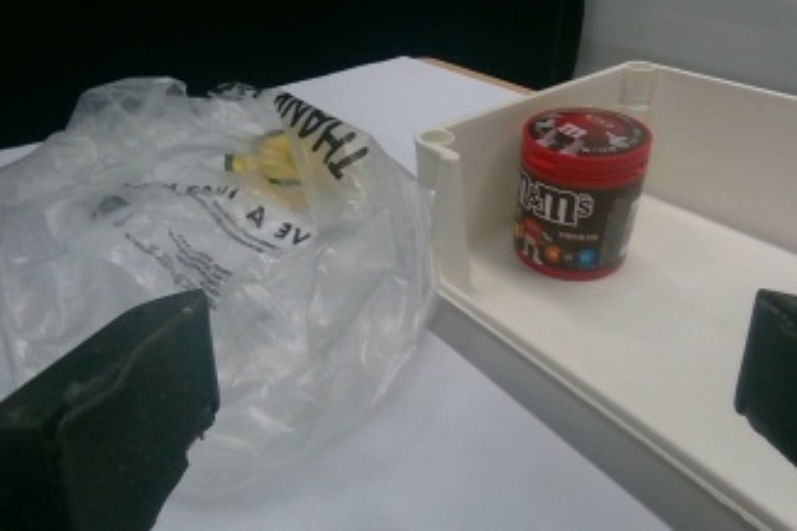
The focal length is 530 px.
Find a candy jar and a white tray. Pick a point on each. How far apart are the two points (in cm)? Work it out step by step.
Candy jar: pixel (578, 189), depth ≈ 25.5 cm
White tray: pixel (697, 338), depth ≈ 25.4 cm
Gap in the image plane ≈ 9.2 cm
Depth gap = 25.5 - 25.4 = 0.1 cm
Total distance = √(gap in the image plane² + depth gap²) = √(9.2² + 0.1²) = 9.2 cm
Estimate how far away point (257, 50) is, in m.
0.852
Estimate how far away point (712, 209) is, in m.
0.336
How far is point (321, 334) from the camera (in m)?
0.217
